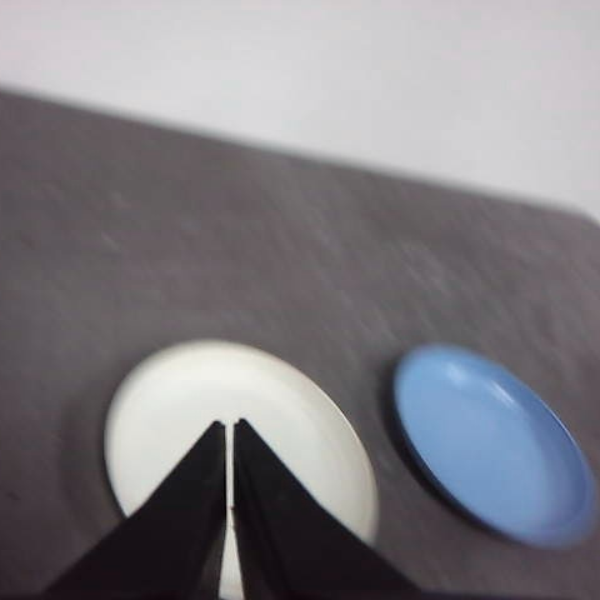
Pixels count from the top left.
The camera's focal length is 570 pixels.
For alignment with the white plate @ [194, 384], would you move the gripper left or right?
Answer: Left
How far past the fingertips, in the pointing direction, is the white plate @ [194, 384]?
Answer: 29.1cm
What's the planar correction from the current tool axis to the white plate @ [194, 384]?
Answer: 3.0cm to the left, 14.8cm down
